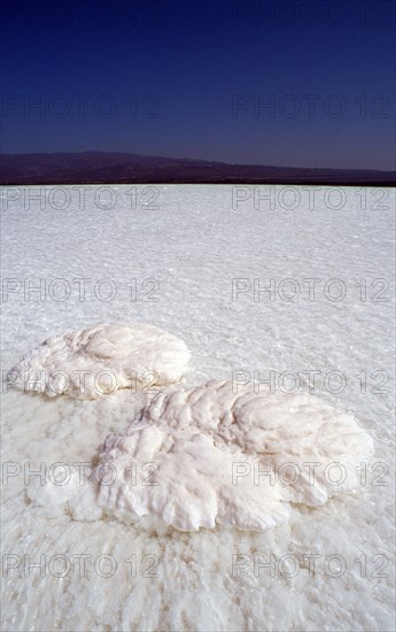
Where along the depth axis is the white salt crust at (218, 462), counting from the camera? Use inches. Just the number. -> 52.5
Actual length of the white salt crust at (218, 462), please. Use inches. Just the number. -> 27.6
